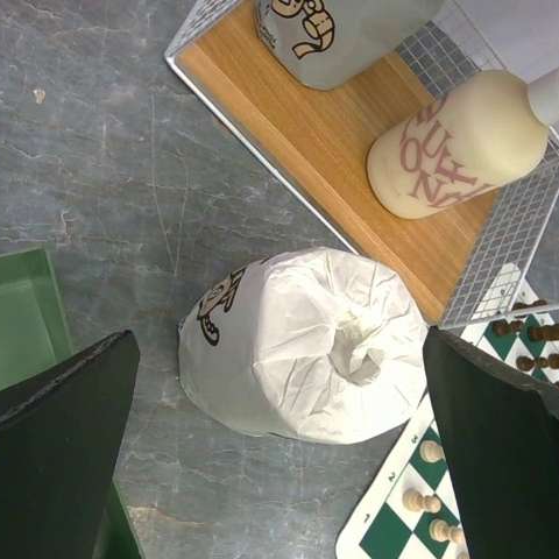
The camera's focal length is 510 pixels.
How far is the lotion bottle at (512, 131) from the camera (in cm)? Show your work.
Actual size ≈ 7.2 cm
Edge pixels: (477, 75), (535, 166)
Size in pixels = sqrt((535 - 477)^2 + (166 - 75)^2) = 108 px
Distance from the camera = focal length * actual size / size in pixels = 510 * 7.2 / 108 = 34.0 cm
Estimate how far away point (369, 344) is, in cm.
26.2
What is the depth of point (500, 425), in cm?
9.8
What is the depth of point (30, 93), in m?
0.301
